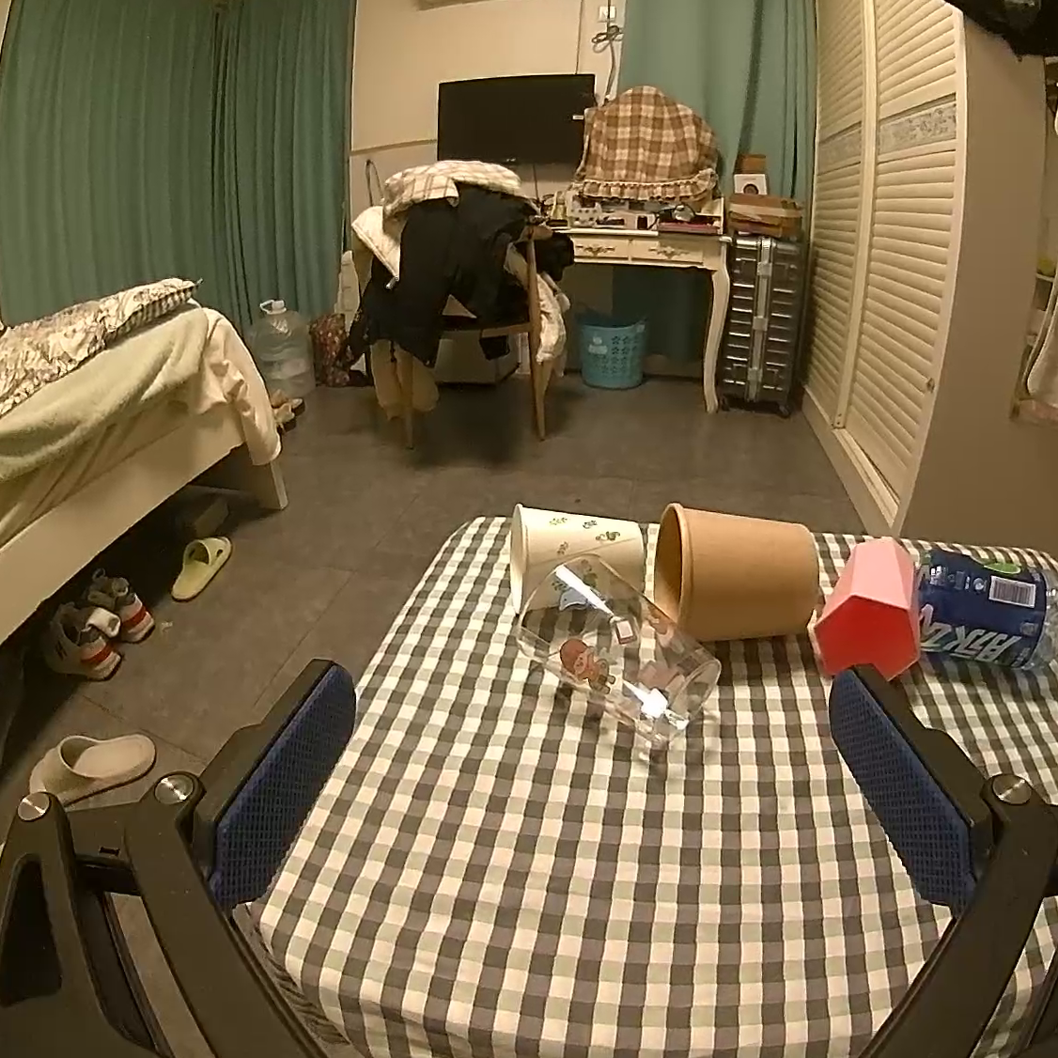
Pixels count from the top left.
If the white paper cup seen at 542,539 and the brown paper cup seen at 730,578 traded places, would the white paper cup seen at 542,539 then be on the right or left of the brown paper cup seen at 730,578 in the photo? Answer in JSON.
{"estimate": "right"}
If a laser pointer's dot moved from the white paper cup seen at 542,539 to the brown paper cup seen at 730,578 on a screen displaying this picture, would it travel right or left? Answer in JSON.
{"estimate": "right"}
